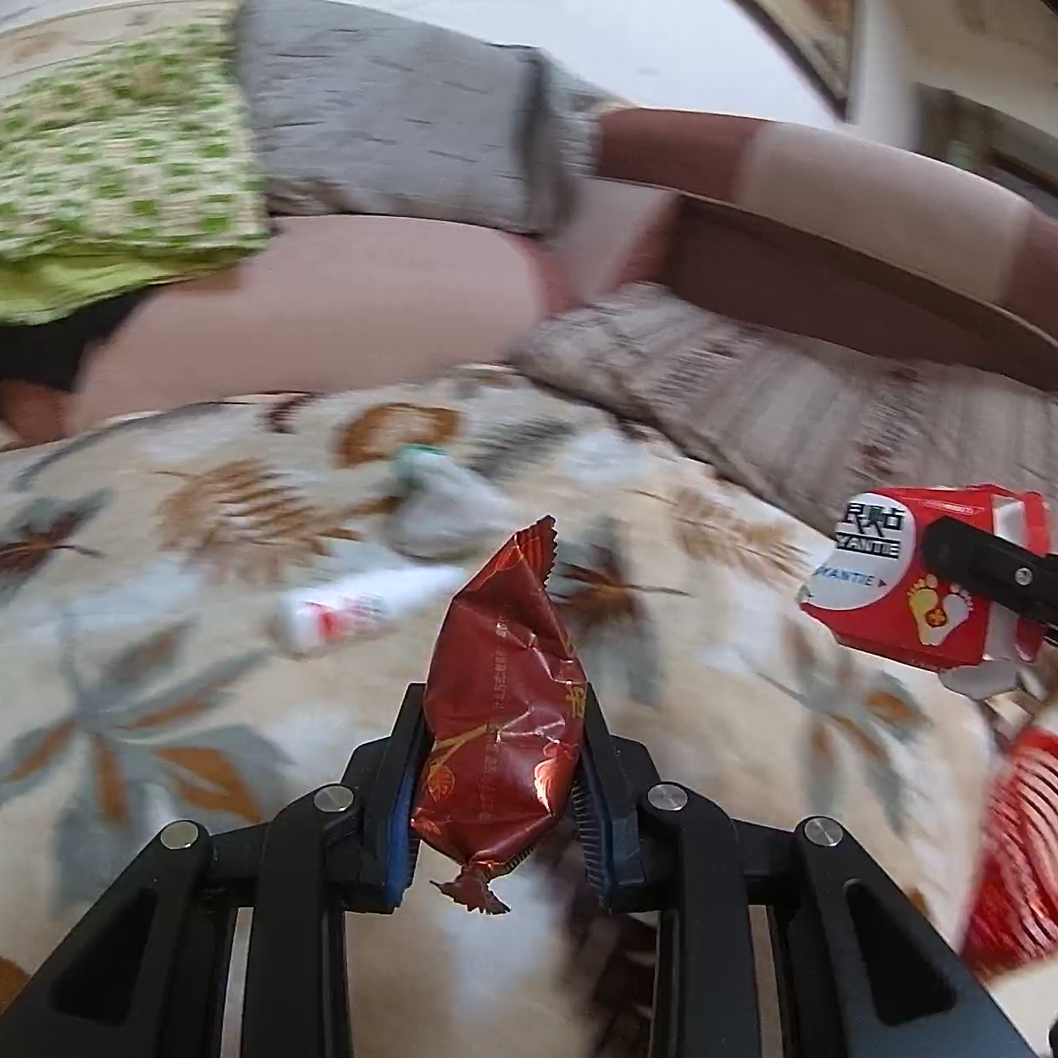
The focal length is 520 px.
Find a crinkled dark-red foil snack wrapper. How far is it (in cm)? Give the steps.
Position in the image: (506, 674)
Endpoints: (423, 704), (582, 721)
Span in pixels = √((582 - 423)² + (721 - 704)²) = 160 px
Real span ≈ 3.0 cm
Distance from the camera = focal length × real span / span in pixels = 520 × 3.0 / 160 = 9.8 cm
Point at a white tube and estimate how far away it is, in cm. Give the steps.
Position in the image: (356, 606)
Endpoints: (364, 573), (379, 628)
Span in pixels = √((379 - 364)² + (628 - 573)²) = 57 px
Real span ≈ 2.8 cm
Distance from the camera = focal length × real span / span in pixels = 520 × 2.8 / 57 = 25.5 cm
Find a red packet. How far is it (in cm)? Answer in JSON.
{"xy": [873, 590], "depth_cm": 13.8}
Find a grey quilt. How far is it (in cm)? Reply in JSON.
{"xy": [384, 128], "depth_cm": 50.5}
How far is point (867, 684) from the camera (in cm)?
27.3
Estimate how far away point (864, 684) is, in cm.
27.4
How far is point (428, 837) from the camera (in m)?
0.076
